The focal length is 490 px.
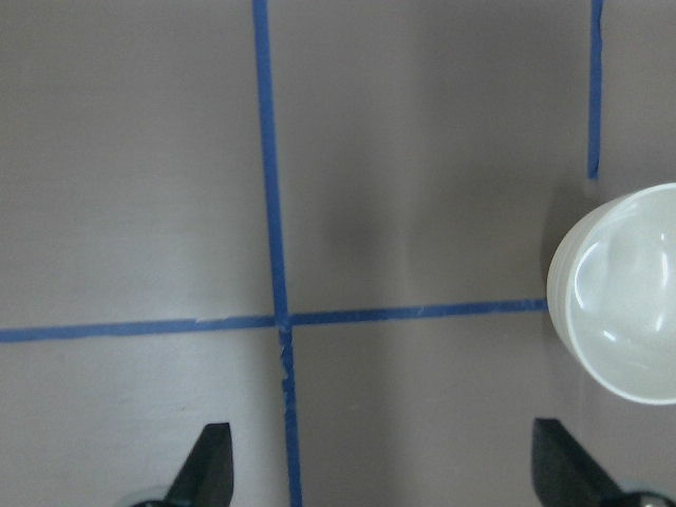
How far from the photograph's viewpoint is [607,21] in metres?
0.36

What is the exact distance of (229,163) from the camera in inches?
14.03

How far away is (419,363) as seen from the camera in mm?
400

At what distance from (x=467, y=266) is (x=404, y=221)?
6.3cm

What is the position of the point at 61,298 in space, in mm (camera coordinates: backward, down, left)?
(-362, 34, 209)

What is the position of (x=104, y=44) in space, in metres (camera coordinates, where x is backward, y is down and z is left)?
(-0.333, -0.140, 0.164)

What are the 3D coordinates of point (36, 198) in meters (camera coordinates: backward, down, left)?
(-0.347, -0.038, 0.219)

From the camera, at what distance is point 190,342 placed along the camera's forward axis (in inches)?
14.88

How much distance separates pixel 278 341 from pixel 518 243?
203 millimetres

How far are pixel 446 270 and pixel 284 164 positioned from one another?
0.15 metres

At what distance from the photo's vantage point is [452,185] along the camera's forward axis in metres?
0.38

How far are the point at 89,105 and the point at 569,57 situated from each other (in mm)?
347

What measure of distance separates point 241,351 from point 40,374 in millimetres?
150

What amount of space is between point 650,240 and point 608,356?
9.7 centimetres

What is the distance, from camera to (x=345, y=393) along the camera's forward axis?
398mm

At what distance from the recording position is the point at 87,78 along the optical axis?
1.103 feet

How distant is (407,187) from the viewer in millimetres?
372

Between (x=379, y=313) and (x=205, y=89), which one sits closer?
(x=205, y=89)

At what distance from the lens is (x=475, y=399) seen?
411 mm

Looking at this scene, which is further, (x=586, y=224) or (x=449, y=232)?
(x=449, y=232)

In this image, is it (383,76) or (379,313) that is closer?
(383,76)
